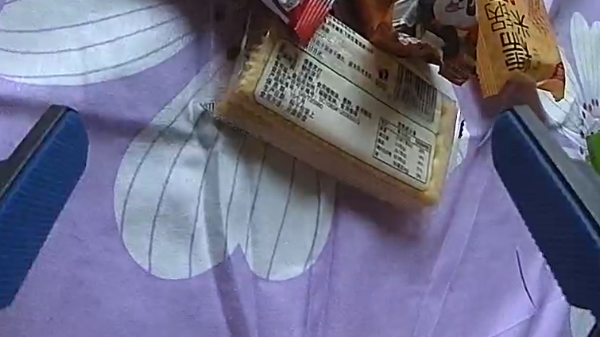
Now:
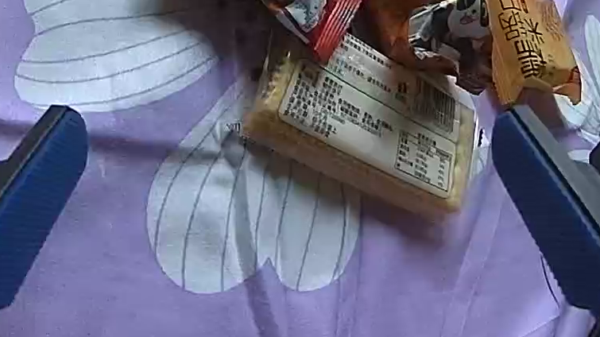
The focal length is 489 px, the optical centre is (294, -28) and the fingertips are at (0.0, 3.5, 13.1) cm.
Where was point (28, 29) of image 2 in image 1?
out of view
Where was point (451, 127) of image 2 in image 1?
[432, 117]
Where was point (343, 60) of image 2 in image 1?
[324, 43]
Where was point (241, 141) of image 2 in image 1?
[215, 121]
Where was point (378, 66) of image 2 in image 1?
[360, 50]
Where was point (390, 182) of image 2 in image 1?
[367, 171]
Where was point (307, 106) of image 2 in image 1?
[284, 89]
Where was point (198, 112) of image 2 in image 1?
[171, 90]
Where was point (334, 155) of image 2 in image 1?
[311, 140]
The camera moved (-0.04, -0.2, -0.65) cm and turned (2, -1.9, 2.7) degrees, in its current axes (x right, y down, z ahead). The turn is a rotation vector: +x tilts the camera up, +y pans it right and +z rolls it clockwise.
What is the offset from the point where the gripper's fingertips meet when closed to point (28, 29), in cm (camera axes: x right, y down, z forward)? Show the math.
In image 1: out of view, so can't triangulate
Depth ≈ 14.7 cm
Right of the camera ≈ -9.0 cm
Down from the camera ≈ 1.9 cm
From the fingertips = (right, down, depth) − fingertips = (-9.0, 1.9, 14.7) − (0.0, 3.5, 13.1) = (-9.0, -1.6, 1.6) cm
Would closing now pinch that exact spot? no
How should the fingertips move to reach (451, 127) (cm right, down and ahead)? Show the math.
In image 1: (432, 117)
Lens distortion: too large to triangulate
Depth ≈ 20.3 cm
Right of the camera ≈ 7.0 cm
Down from the camera ≈ 6.9 cm
From the fingertips = (right, down, depth) − fingertips = (7.0, 6.9, 20.3) − (0.0, 3.5, 13.1) = (7.0, 3.4, 7.2) cm
Would closing now pinch that exact spot? no
